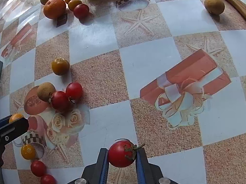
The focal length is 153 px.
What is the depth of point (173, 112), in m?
0.15
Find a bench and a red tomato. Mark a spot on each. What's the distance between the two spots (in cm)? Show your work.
Bench: pixel (100, 35), depth ≈ 17.6 cm
Red tomato: pixel (121, 153), depth ≈ 10.6 cm
Offset across the image ≈ 13.3 cm
Depth offset = 17.6 − 10.6 = 7.0 cm
Straight-line distance = √(offset across the image² + depth offset²) = √(13.3² + 7.0²) = 15.0 cm
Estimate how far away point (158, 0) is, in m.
0.16
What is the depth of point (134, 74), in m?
0.16
